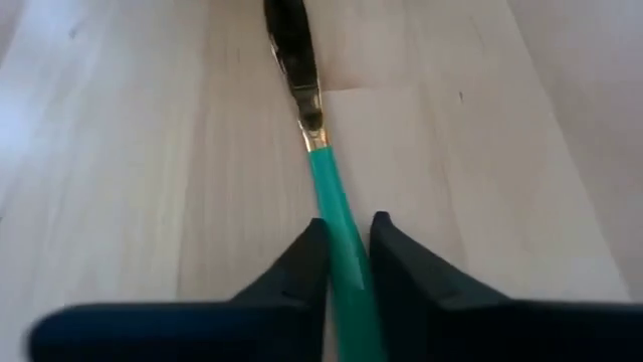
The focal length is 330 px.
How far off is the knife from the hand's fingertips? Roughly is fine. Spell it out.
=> Seventy-eight millimetres.
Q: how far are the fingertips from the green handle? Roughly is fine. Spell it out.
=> Twenty-six millimetres.
